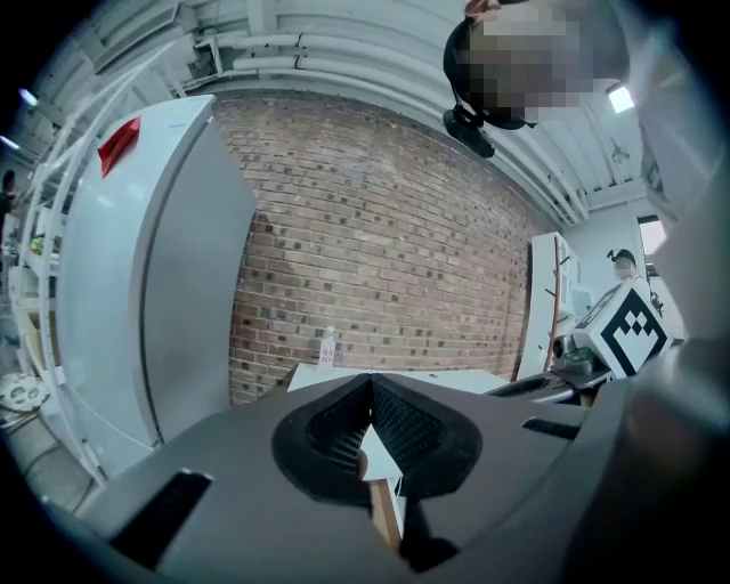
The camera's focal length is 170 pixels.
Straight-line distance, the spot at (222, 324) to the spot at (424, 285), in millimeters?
Approx. 1016 millimeters

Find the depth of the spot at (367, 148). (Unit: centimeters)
Approx. 87.5 centimeters

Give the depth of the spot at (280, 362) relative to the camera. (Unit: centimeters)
Approx. 77.3 centimeters

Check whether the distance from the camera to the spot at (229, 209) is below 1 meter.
Yes

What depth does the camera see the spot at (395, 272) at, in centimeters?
Approx. 91.4 centimeters

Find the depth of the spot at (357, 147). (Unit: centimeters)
Approx. 86.0 centimeters

